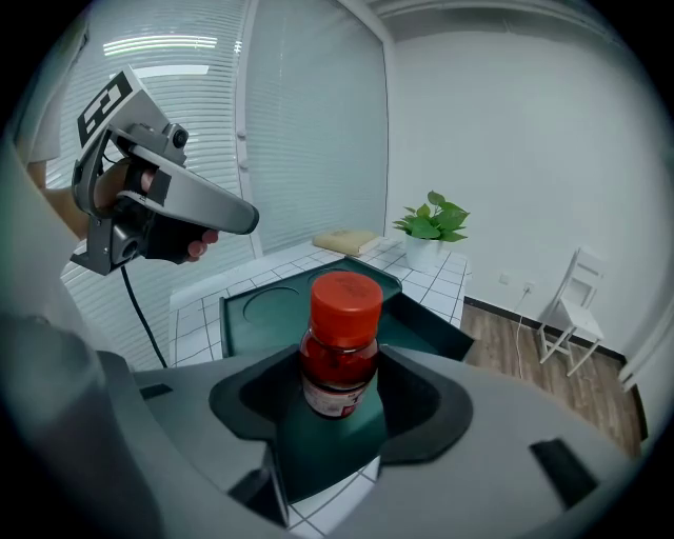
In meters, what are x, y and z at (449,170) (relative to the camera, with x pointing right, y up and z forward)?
(0.863, 0.768, 0.977)

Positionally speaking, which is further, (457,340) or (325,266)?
(325,266)

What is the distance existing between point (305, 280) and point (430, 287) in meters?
0.29

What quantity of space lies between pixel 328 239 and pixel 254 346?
487mm

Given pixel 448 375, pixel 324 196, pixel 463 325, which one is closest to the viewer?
pixel 448 375

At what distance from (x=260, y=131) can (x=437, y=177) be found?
1.25m

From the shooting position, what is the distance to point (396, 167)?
1.14 m

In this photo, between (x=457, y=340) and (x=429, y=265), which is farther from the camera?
(x=429, y=265)

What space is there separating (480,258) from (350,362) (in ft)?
5.32

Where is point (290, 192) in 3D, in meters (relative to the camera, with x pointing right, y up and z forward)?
(-0.198, 0.312, 0.599)

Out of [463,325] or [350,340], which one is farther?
[463,325]

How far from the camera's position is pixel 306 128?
550 mm

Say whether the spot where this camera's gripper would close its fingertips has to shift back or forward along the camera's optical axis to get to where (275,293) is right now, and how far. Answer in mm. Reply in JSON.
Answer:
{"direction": "forward", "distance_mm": 128}

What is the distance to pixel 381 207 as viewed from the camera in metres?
1.24

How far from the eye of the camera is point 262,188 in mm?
510

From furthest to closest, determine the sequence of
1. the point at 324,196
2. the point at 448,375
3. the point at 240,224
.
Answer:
the point at 324,196
the point at 240,224
the point at 448,375

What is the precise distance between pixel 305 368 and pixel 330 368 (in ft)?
0.06

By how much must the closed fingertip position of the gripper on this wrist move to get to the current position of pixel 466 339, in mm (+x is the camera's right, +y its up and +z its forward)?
(163, -35, 48)

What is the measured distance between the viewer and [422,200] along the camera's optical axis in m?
1.17

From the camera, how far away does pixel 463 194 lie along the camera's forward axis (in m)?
1.00

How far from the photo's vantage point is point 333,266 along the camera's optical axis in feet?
1.02

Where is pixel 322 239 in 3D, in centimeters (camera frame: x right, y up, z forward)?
(-6.1, 11.1, 60.5)

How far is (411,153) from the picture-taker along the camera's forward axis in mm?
1044

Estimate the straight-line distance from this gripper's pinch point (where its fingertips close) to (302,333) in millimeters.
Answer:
71

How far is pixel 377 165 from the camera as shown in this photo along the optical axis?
1.03 m

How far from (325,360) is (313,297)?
0.04 m

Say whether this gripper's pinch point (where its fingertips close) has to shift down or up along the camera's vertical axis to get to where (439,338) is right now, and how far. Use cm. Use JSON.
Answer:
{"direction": "down", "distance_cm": 4.6}
